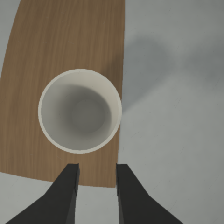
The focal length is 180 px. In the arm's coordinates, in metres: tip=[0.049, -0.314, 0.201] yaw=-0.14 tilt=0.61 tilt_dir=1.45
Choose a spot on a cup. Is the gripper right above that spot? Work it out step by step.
Cup: at (80, 111)
Going straight down, the gripper lands at: (101, 144)
Gap right in the image ~ -0.032 m
Gap up in the image ~ 0.049 m
Image right, in the arm's axes = (cos(yaw), sin(yaw)) = (cos(-0.14), sin(-0.14)) = (0.990, -0.140)
Image up, in the arm's axes = (-sin(yaw), cos(yaw)) = (0.140, 0.990)
Move = gap right * image right + gap up * image up = -0.032 * (0.990, -0.140) + 0.049 * (0.140, 0.990) = (-0.025, 0.053) m
New position = tip + move = (0.049, -0.314) + (-0.025, 0.053) = (0.024, -0.261) m
Distance to move = sqrt((-0.025)**2 + 0.053**2) = 0.059 m
Lined up (within 0.02 m)? 0.059 >= 0.02, so no
